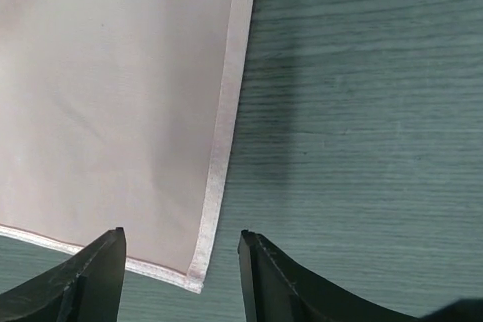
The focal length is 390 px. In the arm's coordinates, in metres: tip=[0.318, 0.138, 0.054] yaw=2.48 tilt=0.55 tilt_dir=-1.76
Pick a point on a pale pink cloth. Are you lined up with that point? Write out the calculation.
Pale pink cloth: pixel (54, 92)
Going straight down, the gripper lands at: (207, 201)
Offset right in the image ≈ -0.073 m
Offset up in the image ≈ 0.048 m
Image right, in the arm's axes = (cos(yaw), sin(yaw)) = (cos(2.48), sin(2.48)) = (-0.789, 0.614)
Image up, in the arm's axes = (-sin(yaw), cos(yaw)) = (-0.614, -0.789)
Move = offset right × image right + offset up × image up = -0.073 × (-0.789, 0.614) + 0.048 × (-0.614, -0.789) = (0.028, -0.083) m
Goal = tip + move = (0.318, 0.138) + (0.028, -0.083) = (0.346, 0.055) m
Length of the move = √(0.028² + (-0.083)²) = 0.088 m
Lined up (within 0.02 m)? 0.088 ≥ 0.02, so no
